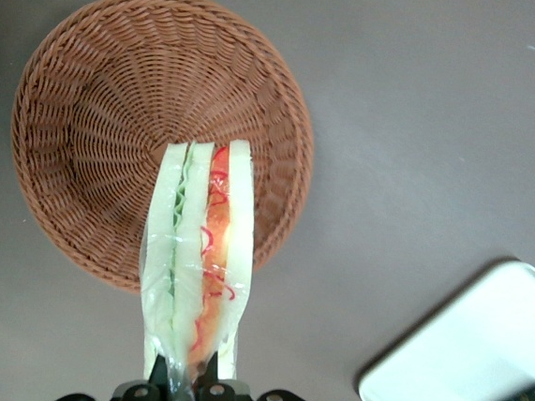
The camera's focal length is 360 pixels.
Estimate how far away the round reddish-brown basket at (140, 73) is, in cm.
35.0
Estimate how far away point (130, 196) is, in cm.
40.3
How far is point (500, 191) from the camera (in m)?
0.401
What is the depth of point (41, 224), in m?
0.375
